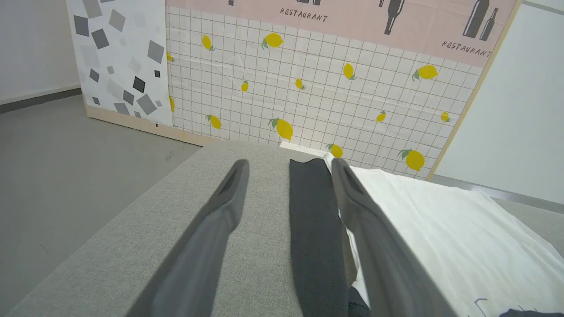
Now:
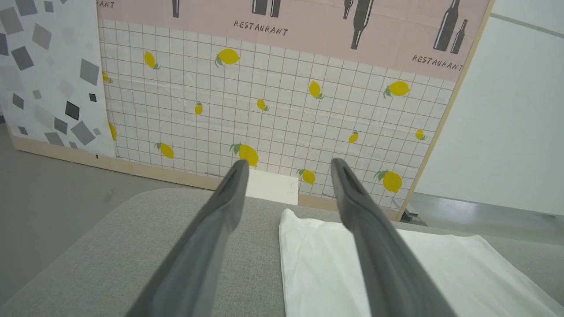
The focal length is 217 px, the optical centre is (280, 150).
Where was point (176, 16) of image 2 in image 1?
[231, 4]
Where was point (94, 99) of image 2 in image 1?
[158, 75]
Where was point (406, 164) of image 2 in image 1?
[430, 145]
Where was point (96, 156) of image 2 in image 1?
[156, 124]
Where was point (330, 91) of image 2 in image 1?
[362, 73]
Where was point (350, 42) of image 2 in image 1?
[383, 28]
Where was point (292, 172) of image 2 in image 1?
[322, 146]
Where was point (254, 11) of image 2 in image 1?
[298, 0]
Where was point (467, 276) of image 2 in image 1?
[460, 209]
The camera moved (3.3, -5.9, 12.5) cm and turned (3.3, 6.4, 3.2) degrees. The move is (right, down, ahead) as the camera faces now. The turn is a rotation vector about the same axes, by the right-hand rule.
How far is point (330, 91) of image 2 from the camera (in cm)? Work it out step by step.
Match in image 1: (362, 73)
Lens distortion: small
Corrected for the turn = (362, 73) rotated by (-3.3, -6.4, -3.2) degrees = (330, 86)
Parallax in y = 86 - 91 = -5 px, too small to triangulate
Depth ≈ 76.2 cm
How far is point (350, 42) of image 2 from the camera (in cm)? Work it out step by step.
Match in image 1: (383, 28)
Lens distortion: small
Corrected for the turn = (383, 28) rotated by (-3.3, -6.4, -3.2) degrees = (346, 44)
Parallax in x = 346 - 350 = -4 px, too small to triangulate
Depth ≈ 70.0 cm
